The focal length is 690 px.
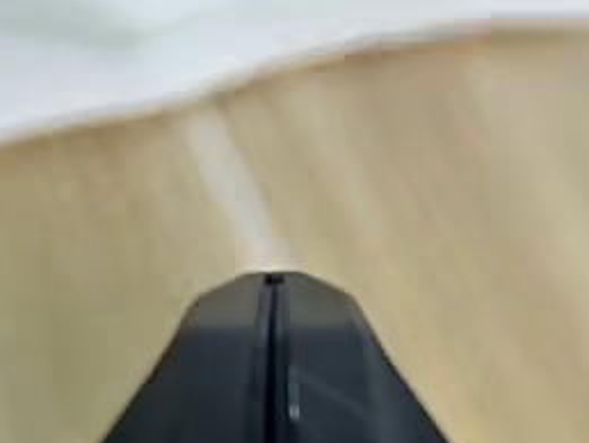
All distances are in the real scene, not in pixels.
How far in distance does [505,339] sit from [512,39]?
8.0 cm

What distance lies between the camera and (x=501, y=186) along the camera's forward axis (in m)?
0.157

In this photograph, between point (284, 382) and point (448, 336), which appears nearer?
point (284, 382)

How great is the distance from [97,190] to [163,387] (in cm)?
5.3

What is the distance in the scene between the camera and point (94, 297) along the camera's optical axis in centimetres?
10.7

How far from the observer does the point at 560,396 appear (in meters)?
0.137

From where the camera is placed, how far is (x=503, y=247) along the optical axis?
14.9cm

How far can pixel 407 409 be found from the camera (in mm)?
67

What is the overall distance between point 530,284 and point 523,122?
0.137 feet

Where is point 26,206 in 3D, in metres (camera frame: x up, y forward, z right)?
(0.002, 0.108, -0.044)

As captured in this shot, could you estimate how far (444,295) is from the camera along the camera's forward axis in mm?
136

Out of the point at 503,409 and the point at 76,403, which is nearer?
the point at 76,403

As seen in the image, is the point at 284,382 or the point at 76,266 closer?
the point at 284,382

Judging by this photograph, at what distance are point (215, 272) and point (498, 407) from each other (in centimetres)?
5.7

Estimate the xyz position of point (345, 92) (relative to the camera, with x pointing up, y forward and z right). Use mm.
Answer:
(27, 149, 10)

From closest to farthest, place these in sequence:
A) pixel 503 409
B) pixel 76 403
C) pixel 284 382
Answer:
pixel 284 382
pixel 76 403
pixel 503 409

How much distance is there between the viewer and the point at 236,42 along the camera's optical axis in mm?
138

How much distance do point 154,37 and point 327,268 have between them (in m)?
0.054

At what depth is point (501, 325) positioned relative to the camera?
13.9 centimetres

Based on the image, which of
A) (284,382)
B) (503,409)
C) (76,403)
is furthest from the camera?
(503,409)

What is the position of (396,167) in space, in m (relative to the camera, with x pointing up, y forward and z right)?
(0.011, 0.146, 0.021)

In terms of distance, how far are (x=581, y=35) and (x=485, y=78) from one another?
39mm

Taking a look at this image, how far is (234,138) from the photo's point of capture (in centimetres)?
13.1
